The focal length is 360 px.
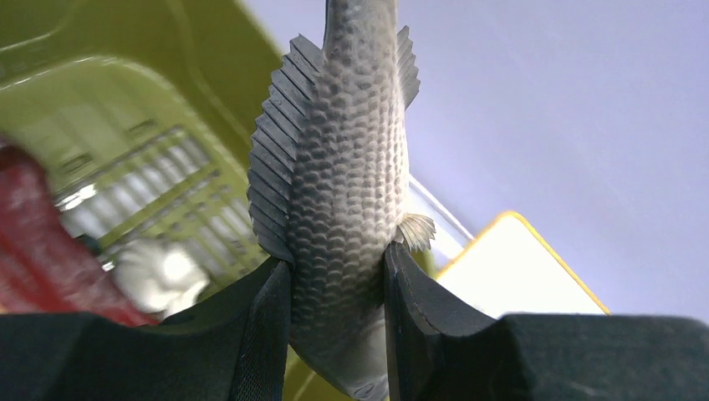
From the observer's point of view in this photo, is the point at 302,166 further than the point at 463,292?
No

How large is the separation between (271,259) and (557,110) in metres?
0.397

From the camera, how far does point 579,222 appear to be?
0.520 meters

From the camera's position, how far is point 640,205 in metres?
0.455

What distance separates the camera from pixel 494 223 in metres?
0.427

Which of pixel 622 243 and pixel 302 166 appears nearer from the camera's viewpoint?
pixel 302 166

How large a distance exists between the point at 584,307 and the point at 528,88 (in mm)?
305

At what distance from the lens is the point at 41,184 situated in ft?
0.784

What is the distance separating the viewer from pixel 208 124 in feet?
1.237

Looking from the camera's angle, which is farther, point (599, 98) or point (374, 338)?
point (599, 98)

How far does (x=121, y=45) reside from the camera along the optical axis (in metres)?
0.323

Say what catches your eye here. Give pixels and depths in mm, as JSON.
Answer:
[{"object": "grey scaled toy fish", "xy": [343, 167], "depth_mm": 111}]

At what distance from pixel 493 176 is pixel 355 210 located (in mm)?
449

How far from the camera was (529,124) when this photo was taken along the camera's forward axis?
1.402 ft

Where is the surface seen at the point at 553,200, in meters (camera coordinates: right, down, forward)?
(0.275, -0.006, 0.507)

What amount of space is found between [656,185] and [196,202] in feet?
1.699

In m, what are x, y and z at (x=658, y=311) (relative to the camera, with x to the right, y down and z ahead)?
(0.512, 0.181, 0.610)

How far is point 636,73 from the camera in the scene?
13.36 inches
